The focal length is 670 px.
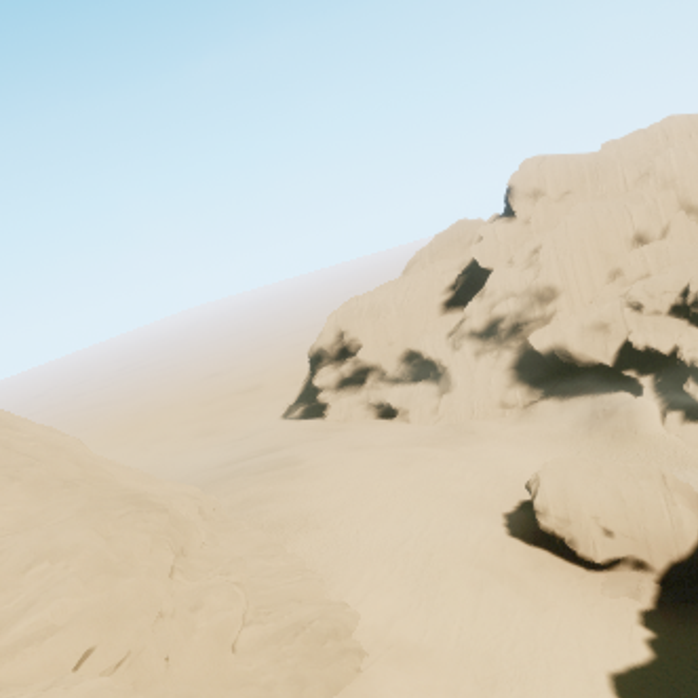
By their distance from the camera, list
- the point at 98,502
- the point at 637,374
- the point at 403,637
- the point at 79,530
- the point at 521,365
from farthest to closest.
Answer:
the point at 521,365 > the point at 637,374 > the point at 403,637 > the point at 98,502 > the point at 79,530

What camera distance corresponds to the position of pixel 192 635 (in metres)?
24.8

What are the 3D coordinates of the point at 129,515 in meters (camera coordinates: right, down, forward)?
(-9.14, 6.94, 26.75)

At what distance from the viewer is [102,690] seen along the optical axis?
52.6 ft

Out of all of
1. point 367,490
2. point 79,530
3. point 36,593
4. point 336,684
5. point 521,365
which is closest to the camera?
point 36,593

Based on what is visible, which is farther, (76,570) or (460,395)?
(460,395)

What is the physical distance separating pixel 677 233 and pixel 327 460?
4678 cm

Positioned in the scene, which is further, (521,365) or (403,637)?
(521,365)

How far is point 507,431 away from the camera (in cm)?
7138

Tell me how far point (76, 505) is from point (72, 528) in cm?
292

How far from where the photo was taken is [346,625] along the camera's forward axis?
34925 mm

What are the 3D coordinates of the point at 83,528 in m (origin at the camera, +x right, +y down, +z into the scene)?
(-9.83, 6.65, 23.54)

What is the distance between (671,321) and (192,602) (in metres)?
56.0

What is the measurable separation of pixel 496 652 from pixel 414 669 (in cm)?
439

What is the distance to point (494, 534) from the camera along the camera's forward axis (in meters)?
46.0

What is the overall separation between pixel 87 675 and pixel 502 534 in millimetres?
33600

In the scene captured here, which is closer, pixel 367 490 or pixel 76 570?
pixel 76 570

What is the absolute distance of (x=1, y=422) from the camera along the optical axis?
32.5m

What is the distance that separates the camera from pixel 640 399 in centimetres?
6537

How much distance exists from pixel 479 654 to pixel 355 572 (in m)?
8.99

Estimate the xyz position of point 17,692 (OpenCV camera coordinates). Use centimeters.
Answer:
(-812, 846, 1540)

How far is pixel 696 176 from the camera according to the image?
82.4 m

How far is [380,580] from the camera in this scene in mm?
40600
